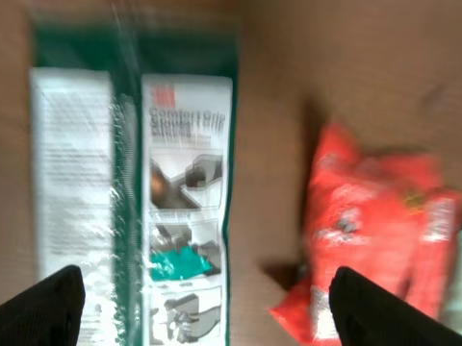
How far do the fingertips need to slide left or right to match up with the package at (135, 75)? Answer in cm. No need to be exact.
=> 4 centimetres to the left
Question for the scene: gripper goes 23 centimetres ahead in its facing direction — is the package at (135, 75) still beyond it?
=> no
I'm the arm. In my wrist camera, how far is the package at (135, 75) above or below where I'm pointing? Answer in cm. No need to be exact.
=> 4 centimetres up
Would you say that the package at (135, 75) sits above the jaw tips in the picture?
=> yes
